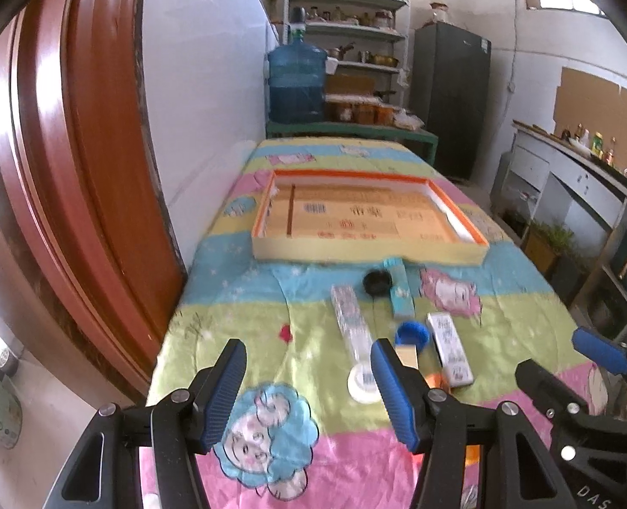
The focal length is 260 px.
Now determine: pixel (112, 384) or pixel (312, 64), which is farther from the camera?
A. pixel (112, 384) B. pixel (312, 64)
B. pixel (312, 64)

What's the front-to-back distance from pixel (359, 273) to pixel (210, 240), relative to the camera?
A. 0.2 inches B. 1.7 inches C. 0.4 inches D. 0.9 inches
B. 1.7 inches

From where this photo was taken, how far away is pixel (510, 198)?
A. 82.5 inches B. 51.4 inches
B. 51.4 inches

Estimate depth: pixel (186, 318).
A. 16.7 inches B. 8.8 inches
B. 8.8 inches

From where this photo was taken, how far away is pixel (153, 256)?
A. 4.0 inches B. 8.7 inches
B. 8.7 inches

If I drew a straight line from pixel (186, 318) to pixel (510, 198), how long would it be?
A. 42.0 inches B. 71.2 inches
B. 71.2 inches

